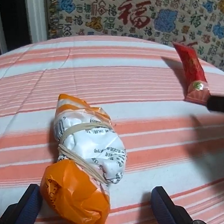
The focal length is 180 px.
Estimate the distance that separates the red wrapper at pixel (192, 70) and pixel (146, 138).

137mm

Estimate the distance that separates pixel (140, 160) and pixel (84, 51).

216mm

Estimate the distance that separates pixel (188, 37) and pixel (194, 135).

631mm

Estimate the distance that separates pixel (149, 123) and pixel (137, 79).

81mm

